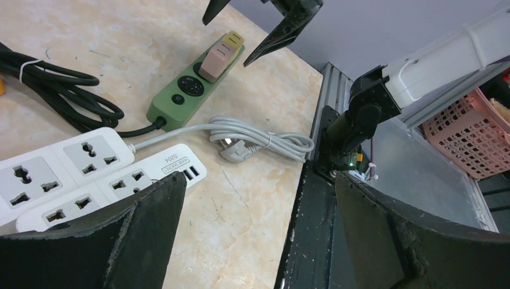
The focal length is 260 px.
Which way, left or right in the image, would the white power strip at pixel [45, 173] be shoved if the green socket strip at pixel [175, 103] were pushed straight into it? left
Which way should the green socket strip at pixel [175, 103] slide to get farther from the centre of the photo, right or left? left
Working up from the photo's lower edge, would the white power strip at pixel [45, 173] be met sooner than the green socket strip at pixel [175, 103]? yes
Once the picture is rotated 180 degrees, which would have the larger top-origin y pixel value, the white power strip at pixel [45, 173] or the green socket strip at pixel [175, 103]? the green socket strip
